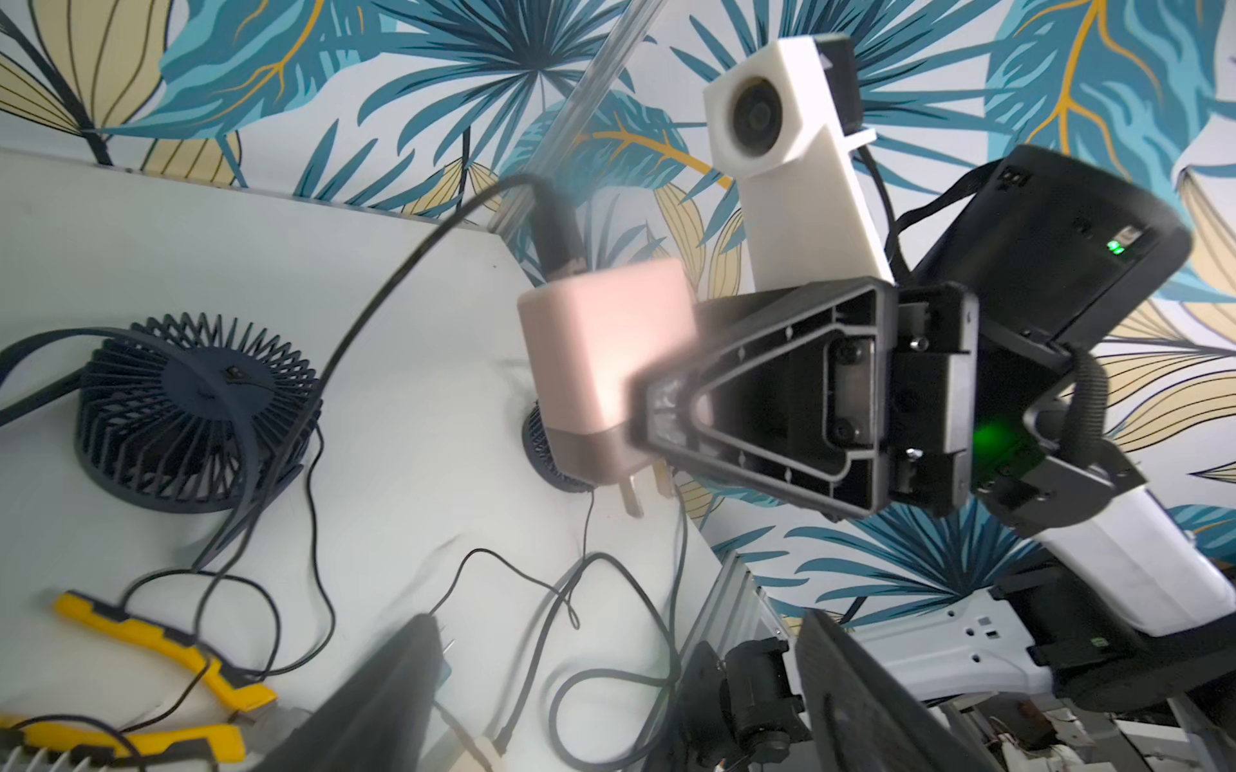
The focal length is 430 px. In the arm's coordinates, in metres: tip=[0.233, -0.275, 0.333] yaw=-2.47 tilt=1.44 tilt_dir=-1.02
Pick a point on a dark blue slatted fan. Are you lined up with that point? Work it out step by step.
Dark blue slatted fan: at (188, 414)
Spot straight below the gripper: below the image
Error right in the image ≈ -0.150 m
Error up in the image ≈ 0.168 m
Image right, in the arm's axes = (cos(yaw), sin(yaw)) = (cos(-2.47), sin(-2.47)) = (-0.783, -0.622)
Image up, in the arm's axes = (-sin(yaw), cos(yaw)) = (0.622, -0.783)
Move = error right · image right + error up · image up = -0.150 · (-0.783, -0.622) + 0.168 · (0.622, -0.783) = (0.222, -0.038) m
Goal = tip + move = (0.233, -0.275) + (0.222, -0.038) = (0.455, -0.313) m
Distance to move = √(0.222² + (-0.038)²) = 0.225 m
Lined up (within 0.02 m)? 0.225 ≥ 0.02, so no
